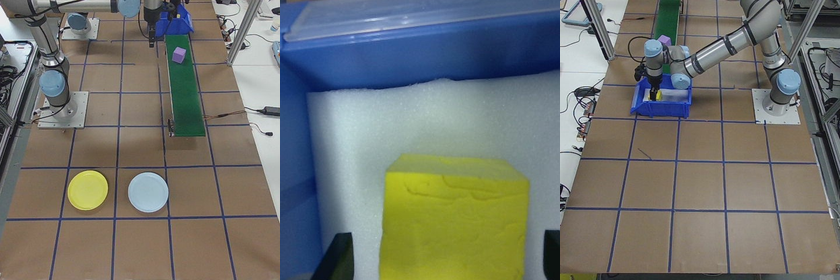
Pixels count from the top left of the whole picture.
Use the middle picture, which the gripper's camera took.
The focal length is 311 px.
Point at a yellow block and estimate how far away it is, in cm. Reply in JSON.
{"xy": [452, 224], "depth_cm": 12.8}
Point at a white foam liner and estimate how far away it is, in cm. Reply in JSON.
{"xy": [460, 120], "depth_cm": 18.8}
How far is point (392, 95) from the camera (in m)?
0.190
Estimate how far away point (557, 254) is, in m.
0.125
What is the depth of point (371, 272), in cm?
19.8
